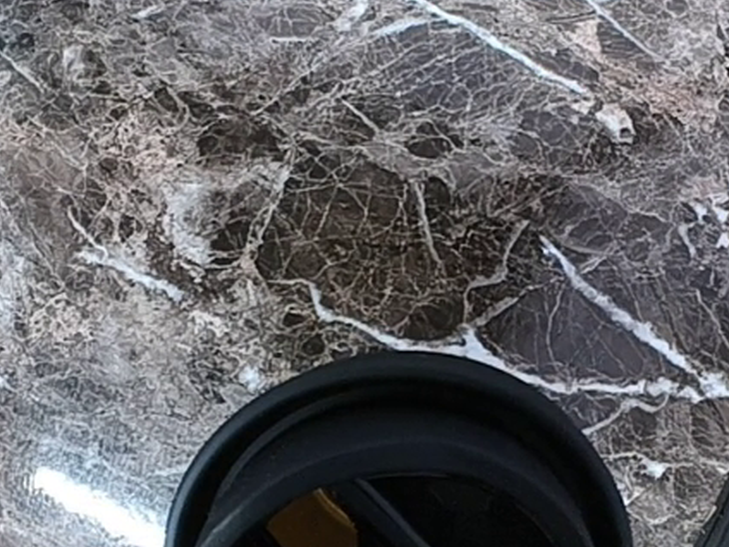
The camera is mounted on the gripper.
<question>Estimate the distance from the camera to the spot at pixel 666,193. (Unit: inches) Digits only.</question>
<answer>8.0</answer>
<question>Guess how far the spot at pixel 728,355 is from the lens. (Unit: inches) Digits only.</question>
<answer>7.9</answer>
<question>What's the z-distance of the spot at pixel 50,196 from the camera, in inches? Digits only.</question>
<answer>8.5</answer>
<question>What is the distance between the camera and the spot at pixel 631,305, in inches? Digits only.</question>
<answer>8.0</answer>
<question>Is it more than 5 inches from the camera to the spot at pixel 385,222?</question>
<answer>Yes</answer>
